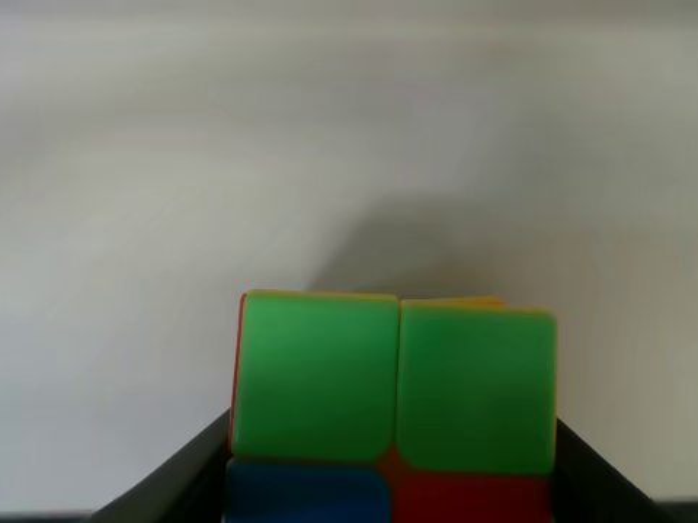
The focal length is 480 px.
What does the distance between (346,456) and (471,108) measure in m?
0.102

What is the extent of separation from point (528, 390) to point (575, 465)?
0.58 inches

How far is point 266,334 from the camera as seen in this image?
3.23 inches

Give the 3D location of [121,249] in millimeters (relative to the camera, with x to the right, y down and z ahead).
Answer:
(-62, -3, 137)

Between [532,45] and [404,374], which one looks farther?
[532,45]

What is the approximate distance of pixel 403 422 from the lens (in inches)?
3.10

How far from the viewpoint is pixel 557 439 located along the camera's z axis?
0.274ft

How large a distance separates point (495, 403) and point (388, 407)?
0.018 metres

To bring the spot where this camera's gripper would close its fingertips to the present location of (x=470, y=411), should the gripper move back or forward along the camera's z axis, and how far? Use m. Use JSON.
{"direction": "back", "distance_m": 0.020}

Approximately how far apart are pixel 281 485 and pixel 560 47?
14.0 cm

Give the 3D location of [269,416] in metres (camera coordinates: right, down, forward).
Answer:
(-0.013, 0.026, 0.080)

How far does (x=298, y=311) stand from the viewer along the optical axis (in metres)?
0.082

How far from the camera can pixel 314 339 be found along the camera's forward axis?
0.267 feet

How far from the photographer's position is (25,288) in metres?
0.136

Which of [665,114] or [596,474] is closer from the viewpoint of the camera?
[596,474]

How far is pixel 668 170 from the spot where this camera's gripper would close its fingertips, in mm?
106

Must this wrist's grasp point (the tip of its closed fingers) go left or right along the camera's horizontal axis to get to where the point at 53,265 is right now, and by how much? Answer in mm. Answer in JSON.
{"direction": "left", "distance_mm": 90}

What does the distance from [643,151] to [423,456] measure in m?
0.111

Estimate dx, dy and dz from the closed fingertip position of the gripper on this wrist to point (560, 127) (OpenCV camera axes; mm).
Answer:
(52, -71, 34)

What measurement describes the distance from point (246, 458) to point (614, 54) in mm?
148

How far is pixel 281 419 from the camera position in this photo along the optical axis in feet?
0.263

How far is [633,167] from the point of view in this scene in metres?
0.130

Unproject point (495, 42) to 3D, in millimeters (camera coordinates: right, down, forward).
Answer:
(44, -66, 139)

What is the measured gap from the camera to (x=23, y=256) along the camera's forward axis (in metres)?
0.138
